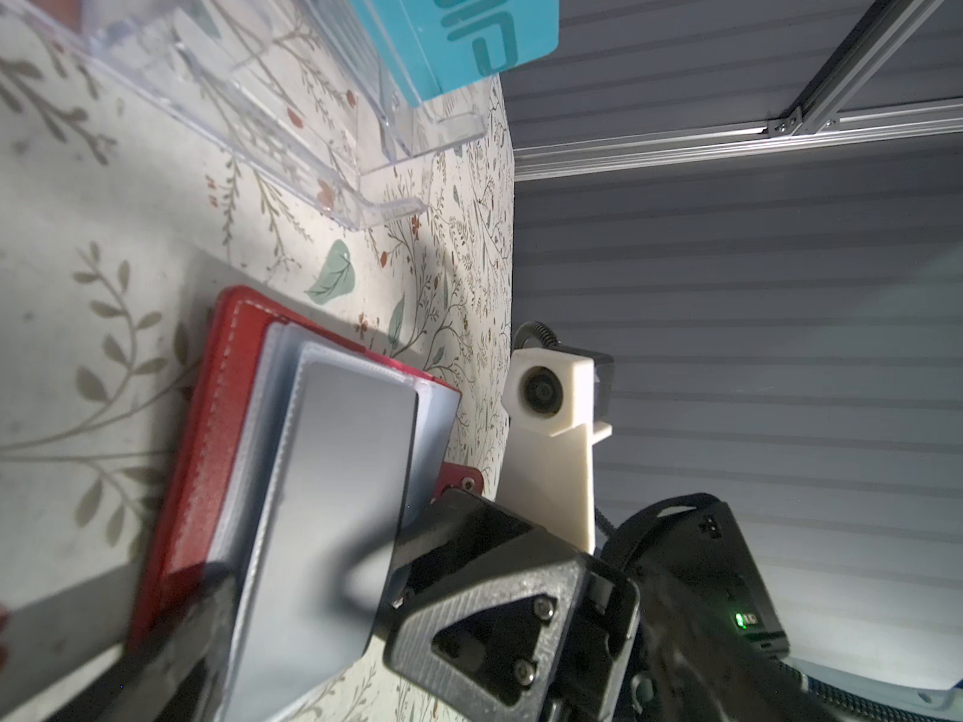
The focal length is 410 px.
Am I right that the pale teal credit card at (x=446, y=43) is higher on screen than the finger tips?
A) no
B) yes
B) yes
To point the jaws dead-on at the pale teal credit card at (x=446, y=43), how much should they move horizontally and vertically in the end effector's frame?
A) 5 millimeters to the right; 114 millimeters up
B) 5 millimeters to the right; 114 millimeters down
A) 5 millimeters to the right; 114 millimeters up
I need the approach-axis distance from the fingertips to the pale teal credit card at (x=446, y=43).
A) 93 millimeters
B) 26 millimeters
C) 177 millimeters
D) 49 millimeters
A) 93 millimeters
